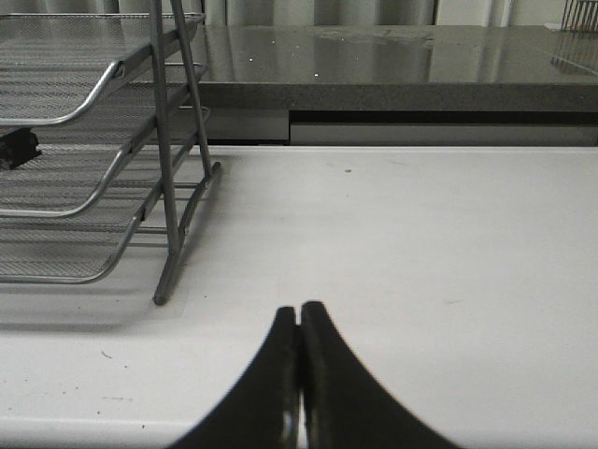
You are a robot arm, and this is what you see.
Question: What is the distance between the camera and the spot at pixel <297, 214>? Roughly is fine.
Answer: 52 centimetres

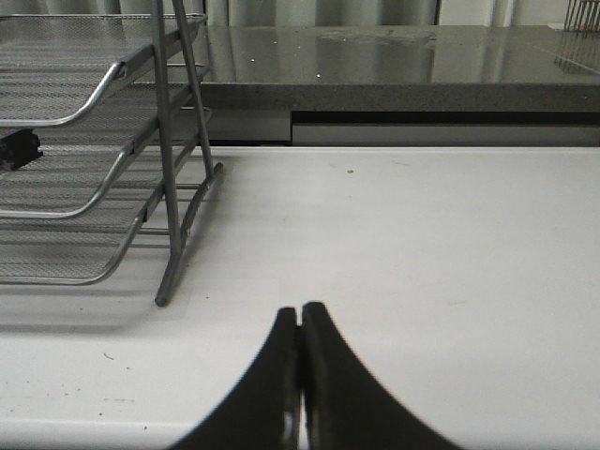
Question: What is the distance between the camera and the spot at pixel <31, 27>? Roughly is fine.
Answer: 57 centimetres

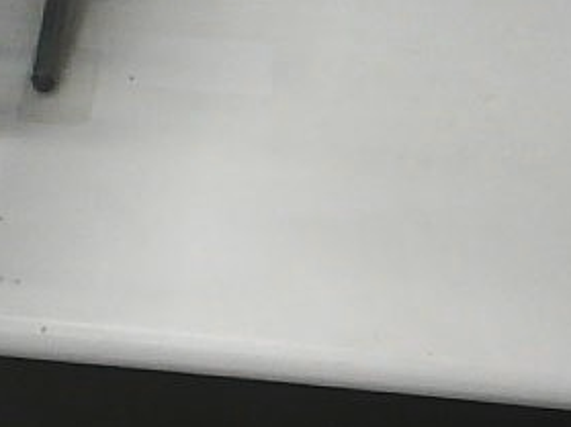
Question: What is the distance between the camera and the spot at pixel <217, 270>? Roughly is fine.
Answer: 40 centimetres

